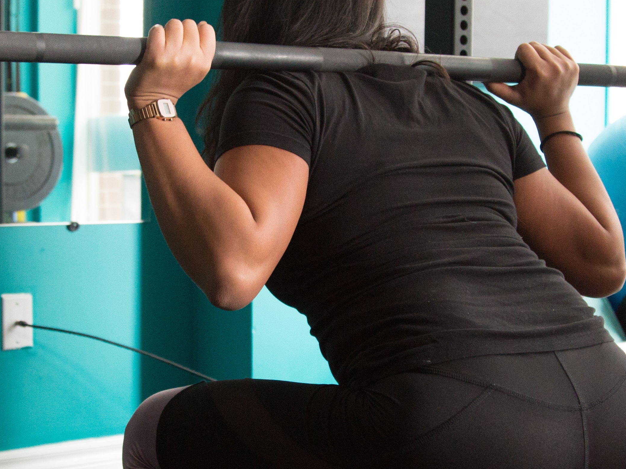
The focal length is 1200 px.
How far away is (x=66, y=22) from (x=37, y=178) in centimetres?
68

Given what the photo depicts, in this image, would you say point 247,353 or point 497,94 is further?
point 247,353

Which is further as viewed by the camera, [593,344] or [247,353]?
[247,353]

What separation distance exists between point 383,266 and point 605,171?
5.61ft

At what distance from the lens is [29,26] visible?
3.44 meters

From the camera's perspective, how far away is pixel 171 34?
52.2 inches

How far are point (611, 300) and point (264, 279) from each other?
6.17ft

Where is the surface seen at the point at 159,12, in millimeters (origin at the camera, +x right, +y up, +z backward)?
(-399, 577, -3116)

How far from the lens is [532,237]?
1.63m

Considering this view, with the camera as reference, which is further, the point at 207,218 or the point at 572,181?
the point at 572,181

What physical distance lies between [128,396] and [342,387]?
184cm

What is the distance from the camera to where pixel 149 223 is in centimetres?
307

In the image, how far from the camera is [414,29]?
10.1 feet

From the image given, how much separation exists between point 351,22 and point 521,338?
0.49 metres

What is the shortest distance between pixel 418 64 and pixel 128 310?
5.54ft

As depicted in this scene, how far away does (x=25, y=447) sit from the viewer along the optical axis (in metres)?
2.88

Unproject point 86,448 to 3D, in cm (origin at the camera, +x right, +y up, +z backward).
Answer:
(-57, -54, -298)

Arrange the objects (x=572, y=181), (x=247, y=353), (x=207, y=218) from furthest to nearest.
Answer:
(x=247, y=353) > (x=572, y=181) > (x=207, y=218)

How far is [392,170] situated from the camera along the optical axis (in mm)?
1356

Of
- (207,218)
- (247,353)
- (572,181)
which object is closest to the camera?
(207,218)

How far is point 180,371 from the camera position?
316 cm

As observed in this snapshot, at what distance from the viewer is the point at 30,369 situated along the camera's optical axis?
9.45ft

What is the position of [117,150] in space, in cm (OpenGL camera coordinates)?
(-57, 24, -347)
